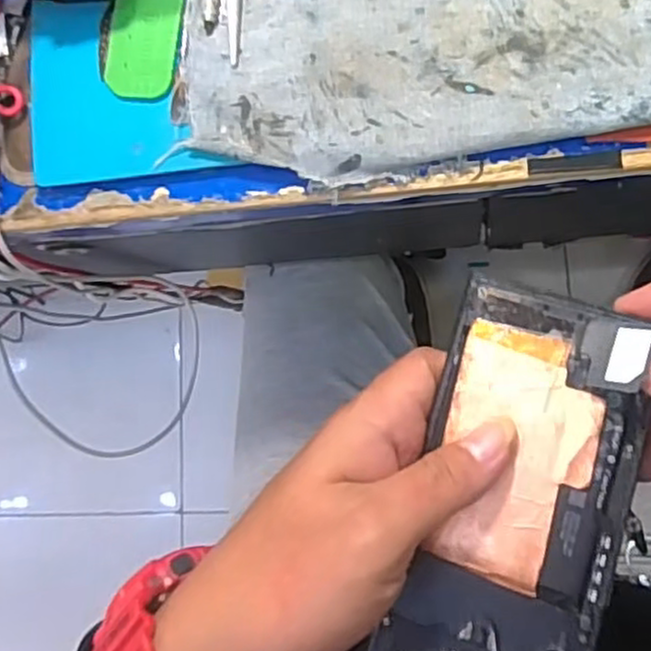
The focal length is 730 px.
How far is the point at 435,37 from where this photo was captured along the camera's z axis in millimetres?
310

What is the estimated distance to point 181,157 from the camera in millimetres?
337

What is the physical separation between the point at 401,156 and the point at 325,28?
7.2 centimetres

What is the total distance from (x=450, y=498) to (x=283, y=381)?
323 mm

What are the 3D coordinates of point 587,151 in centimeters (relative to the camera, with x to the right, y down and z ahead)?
(11.5, -7.7, 30.3)

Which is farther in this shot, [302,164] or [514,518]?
[302,164]

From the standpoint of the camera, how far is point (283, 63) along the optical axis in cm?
32.5

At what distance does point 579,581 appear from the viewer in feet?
0.873

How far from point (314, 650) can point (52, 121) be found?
0.860 ft

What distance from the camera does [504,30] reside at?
303mm

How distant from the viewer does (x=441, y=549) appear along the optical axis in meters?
0.281

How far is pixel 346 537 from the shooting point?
24.1 centimetres

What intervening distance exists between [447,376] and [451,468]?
1.46 inches

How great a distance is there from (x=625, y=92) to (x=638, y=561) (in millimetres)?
333

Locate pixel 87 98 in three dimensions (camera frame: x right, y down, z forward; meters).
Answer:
(-0.114, -0.112, 0.345)

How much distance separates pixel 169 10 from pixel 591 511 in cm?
28.2

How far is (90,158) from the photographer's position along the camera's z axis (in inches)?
13.63

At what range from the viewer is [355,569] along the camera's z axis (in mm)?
240

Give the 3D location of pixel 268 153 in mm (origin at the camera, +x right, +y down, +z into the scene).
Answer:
(-25, -80, 325)
